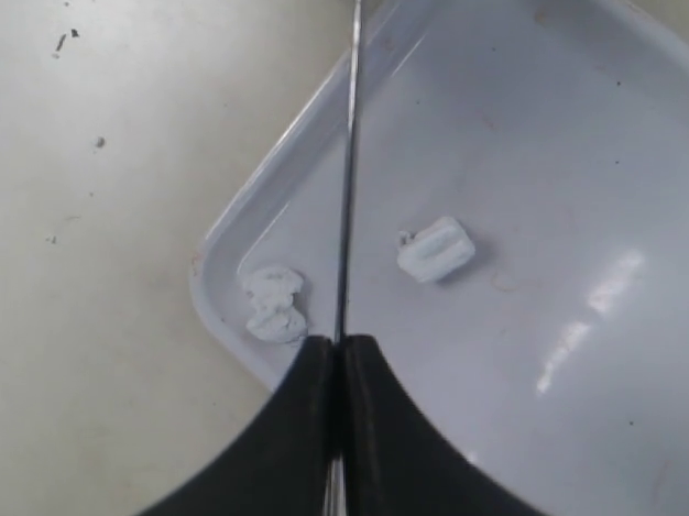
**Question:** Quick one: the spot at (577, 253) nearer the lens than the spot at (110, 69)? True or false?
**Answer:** true

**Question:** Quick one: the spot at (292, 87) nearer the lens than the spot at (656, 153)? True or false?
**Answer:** false

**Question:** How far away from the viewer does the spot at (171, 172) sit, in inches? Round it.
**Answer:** 9 inches or so.

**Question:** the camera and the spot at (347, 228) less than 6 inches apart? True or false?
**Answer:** false

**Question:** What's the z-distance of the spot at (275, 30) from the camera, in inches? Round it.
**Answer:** Maybe 9 inches.

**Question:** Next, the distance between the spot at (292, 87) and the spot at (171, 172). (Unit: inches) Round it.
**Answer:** Around 3 inches, point to point.

